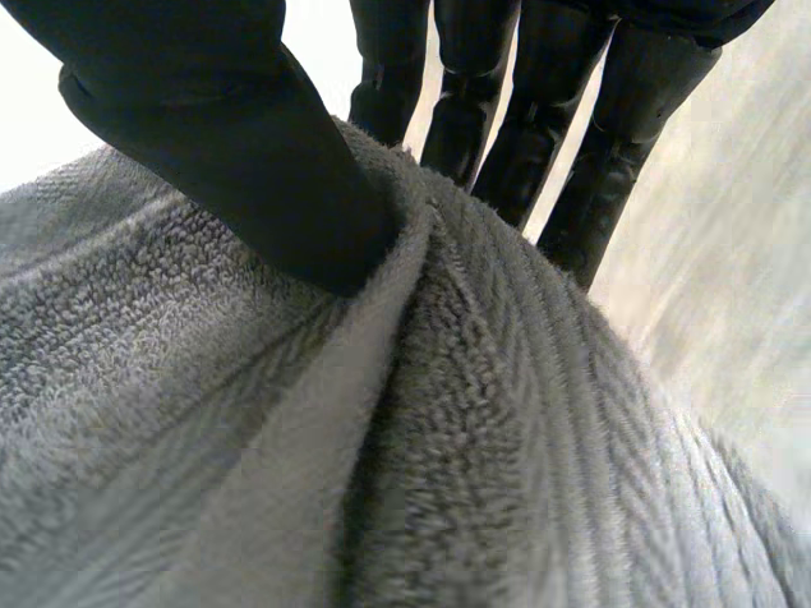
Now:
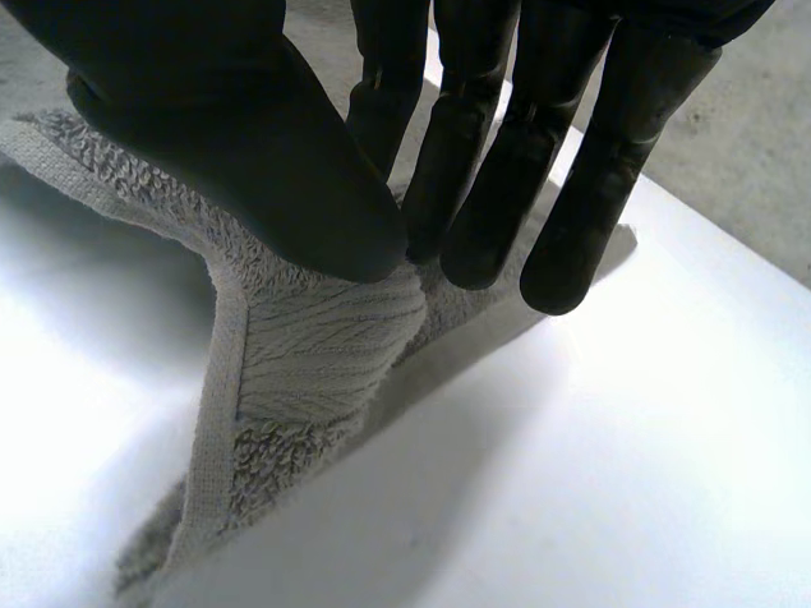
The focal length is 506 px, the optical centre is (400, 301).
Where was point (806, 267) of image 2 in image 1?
out of view
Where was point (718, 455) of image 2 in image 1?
out of view
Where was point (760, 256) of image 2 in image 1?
out of view
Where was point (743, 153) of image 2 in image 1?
out of view
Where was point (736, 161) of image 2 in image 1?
out of view
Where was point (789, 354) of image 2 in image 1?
out of view
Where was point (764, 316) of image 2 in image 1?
out of view
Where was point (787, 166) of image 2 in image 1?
out of view
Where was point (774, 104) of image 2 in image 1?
out of view
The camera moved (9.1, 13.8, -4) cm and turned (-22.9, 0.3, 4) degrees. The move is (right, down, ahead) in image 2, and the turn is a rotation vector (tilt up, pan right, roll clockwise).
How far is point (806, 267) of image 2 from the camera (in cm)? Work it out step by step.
Same point in image 1: out of view, so can't triangulate
Estimated depth ≈ 52.2 cm
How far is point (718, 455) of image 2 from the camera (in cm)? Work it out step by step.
Same point in image 1: out of view, so can't triangulate
Estimated depth ≈ 32.6 cm
